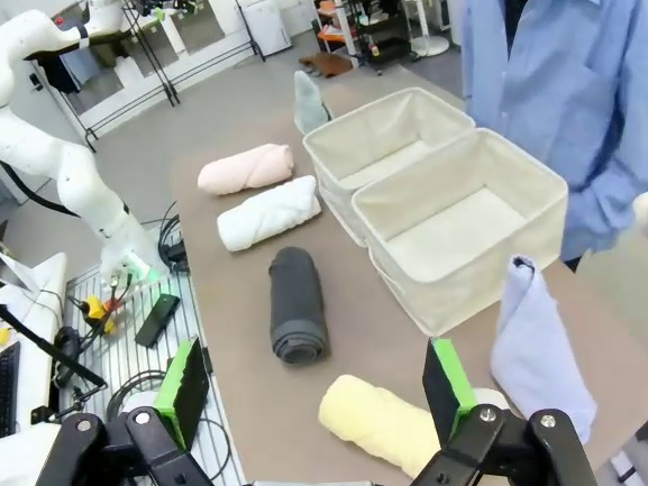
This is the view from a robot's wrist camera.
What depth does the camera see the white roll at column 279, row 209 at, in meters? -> 0.794 meters
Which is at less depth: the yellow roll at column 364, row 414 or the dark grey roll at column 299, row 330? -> the yellow roll
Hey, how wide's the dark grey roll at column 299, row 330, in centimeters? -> 8.1 centimeters
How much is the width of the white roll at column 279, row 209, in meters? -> 0.089 meters
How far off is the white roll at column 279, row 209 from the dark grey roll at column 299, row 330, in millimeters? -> 291 millimeters
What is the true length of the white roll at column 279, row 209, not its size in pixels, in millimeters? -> 203 millimeters
